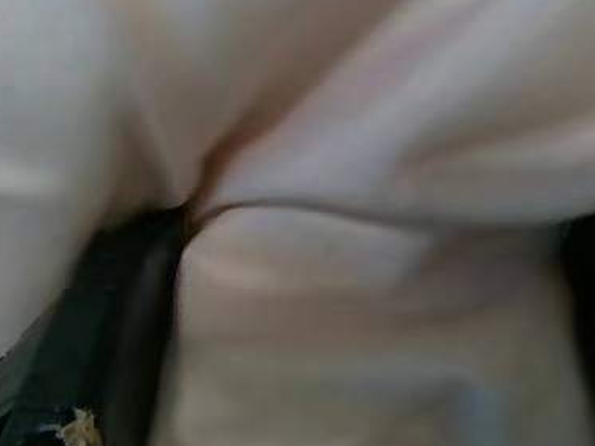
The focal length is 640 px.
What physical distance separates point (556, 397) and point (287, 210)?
4.3cm

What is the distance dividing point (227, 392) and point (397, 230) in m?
0.032

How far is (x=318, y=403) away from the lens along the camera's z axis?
87mm

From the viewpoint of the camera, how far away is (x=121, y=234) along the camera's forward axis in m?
0.082

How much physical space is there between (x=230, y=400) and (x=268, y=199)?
27 millimetres

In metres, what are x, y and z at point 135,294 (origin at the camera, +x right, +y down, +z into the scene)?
(-0.018, 0.008, 0.073)

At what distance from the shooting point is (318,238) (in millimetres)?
84

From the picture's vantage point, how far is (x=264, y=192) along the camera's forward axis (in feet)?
0.279

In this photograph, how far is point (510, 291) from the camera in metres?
0.089

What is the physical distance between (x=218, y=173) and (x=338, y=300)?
23 millimetres

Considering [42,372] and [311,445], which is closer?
[42,372]

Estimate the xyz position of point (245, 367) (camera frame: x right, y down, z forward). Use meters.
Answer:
(-0.007, 0.019, 0.089)

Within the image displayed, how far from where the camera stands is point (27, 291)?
76 millimetres

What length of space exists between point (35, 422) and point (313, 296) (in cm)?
3.6

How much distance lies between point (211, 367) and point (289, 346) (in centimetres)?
1.1

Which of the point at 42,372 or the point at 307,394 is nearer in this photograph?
the point at 42,372

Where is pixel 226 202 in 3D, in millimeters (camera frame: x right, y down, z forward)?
(-10, -3, 88)

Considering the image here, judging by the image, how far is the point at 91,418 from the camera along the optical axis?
0.069 metres

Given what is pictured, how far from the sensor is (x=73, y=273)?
0.072m

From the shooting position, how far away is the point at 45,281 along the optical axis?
0.244 feet
